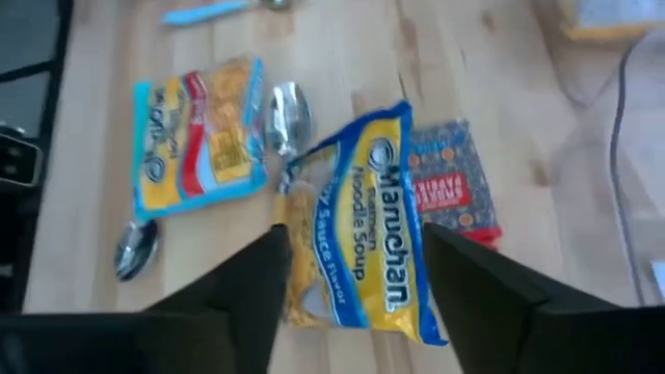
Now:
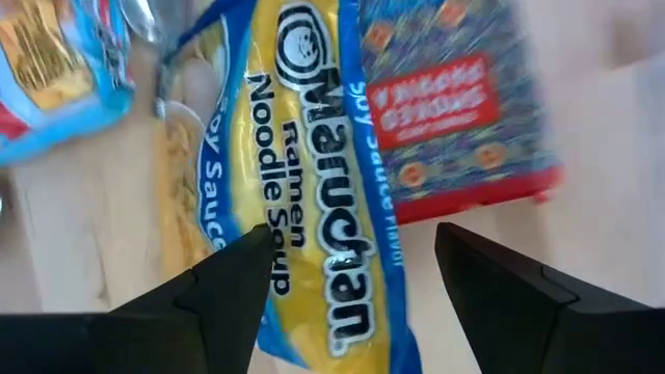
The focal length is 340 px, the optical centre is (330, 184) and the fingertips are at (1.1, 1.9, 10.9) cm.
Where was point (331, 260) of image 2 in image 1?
[387, 259]
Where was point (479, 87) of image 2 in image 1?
[461, 187]
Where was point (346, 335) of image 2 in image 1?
[394, 301]
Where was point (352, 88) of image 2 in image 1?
[404, 174]
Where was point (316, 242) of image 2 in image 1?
[381, 249]
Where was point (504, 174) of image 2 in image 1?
[474, 228]
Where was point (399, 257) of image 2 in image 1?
[423, 259]
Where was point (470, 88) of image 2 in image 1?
[456, 187]
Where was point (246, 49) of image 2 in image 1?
[352, 155]
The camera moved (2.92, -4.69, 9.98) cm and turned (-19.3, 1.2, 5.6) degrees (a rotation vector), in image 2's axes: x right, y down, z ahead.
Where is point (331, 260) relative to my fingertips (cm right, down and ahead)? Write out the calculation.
In image 1: (387, 259)
Lens distortion: small
Corrected for the turn = (387, 259) rotated by (19.3, -1.2, -5.6) degrees = (380, 138)
Disparity in y = 138 - 260 = -122 px
Pixels from centre = 138 - 184 = -46 px
Depth = (focal length * move down - pixels from centre * move ahead) / disparity = (340 * (-4.69) - (-46) * 9.98) / (-122) = (-1594.6 - (-459.08)) / (-122) = -1135.52 / (-122) = 9.3 cm
Right of the camera = (x - centre x) * depth / focal length = (331 - 330) * 9.3 / 340 = 0.0 cm
Down from the camera = (y - centre y) * depth / focal length = (260 - 184) * 9.3 / 340 = 2.1 cm
From the fingertips = (right, down, depth) - fingertips = (0.0, 2.1, 9.3) - (1.1, 1.9, 10.9) = (-1.1, 0.2, -1.6) cm
Between the fingers? yes
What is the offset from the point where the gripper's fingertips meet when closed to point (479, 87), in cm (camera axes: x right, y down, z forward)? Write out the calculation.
In image 1: (461, 187)
Lens distortion: small
Corrected for the turn = (461, 187) rotated by (19.3, -1.2, -5.6) degrees = (455, 55)
Disparity in y = 55 - 87 = -32 px
Pixels from centre = 55 - 184 = -129 px
Depth = (focal length * move down - pixels from centre * move ahead) / disparity = (340 * (-4.69) - (-129) * 9.98) / (-32) = (-1594.6 - (-1287.42)) / (-32) = -307.18 / (-32) = 9.6 cm
Right of the camera = (x - centre x) * depth / focal length = (479 - 330) * 9.6 / 340 = 4.2 cm
Down from the camera = (y - centre y) * depth / focal length = (87 - 184) * 9.6 / 340 = -2.7 cm
From the fingertips = (right, down, depth) - fingertips = (4.2, -2.7, 9.6) - (1.1, 1.9, 10.9) = (3.1, -4.6, -1.3) cm
Between the fingers? no
